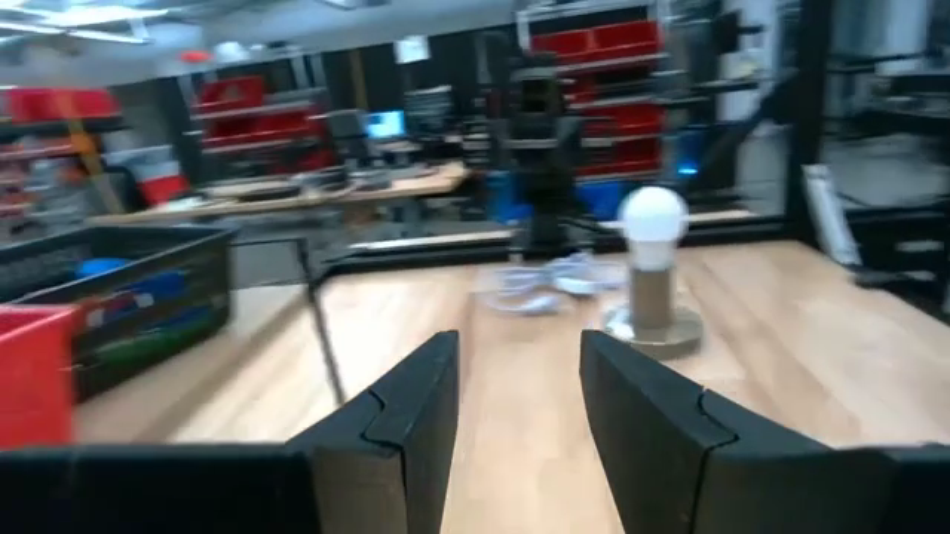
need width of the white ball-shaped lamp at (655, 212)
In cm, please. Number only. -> 5.6
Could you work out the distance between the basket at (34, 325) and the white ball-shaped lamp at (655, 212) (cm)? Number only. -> 47.7
